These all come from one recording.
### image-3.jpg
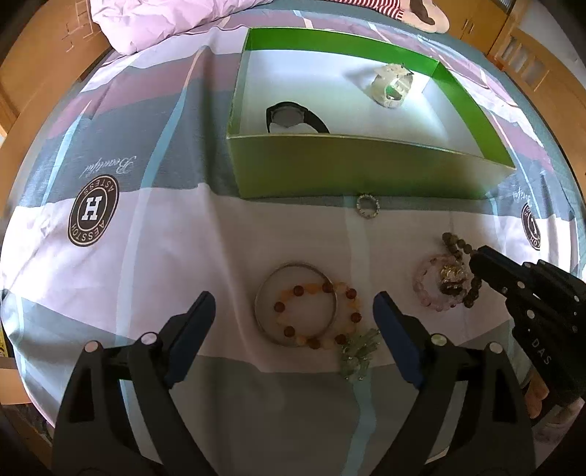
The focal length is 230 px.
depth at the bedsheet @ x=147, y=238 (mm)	160
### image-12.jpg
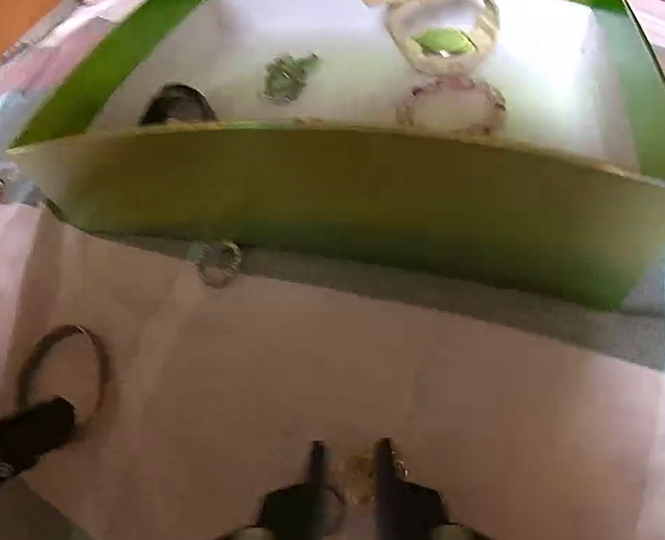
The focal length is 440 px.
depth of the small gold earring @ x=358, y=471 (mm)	135
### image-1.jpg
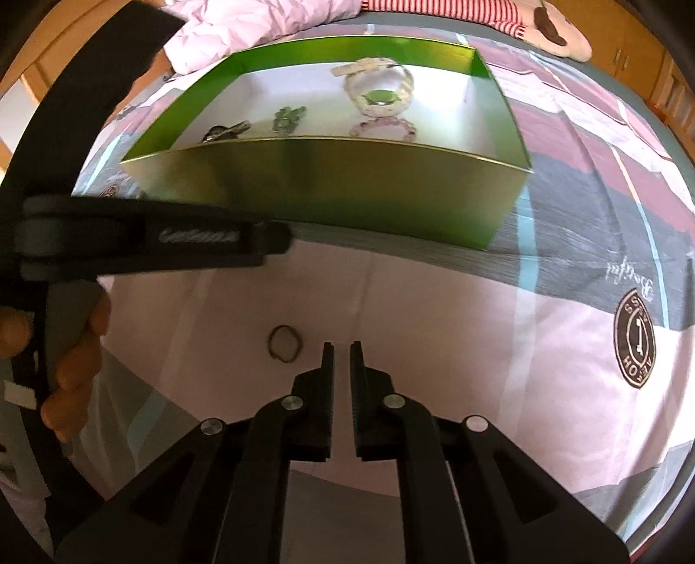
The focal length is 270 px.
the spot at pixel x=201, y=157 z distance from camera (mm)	129
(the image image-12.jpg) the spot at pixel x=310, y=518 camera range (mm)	80
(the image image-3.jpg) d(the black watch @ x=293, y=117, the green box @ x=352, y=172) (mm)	88
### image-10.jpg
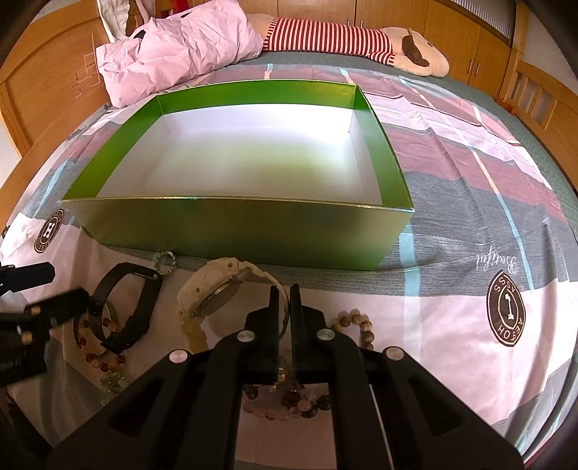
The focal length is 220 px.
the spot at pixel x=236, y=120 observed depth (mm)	268
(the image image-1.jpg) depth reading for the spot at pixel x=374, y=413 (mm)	75
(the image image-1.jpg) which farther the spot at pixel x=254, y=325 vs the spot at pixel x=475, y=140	spot at pixel x=475, y=140
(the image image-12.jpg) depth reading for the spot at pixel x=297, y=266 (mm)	181
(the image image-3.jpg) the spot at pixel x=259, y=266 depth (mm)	162
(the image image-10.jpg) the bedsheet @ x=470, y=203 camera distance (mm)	200
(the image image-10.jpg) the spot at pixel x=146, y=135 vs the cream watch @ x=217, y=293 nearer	cream watch @ x=217, y=293
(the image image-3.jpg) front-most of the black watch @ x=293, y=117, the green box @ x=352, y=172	green box
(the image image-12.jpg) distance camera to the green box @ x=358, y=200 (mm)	142
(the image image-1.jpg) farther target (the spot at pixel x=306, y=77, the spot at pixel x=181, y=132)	spot at pixel x=306, y=77
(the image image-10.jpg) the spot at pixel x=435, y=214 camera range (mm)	192
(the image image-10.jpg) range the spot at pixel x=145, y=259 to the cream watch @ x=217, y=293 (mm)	112
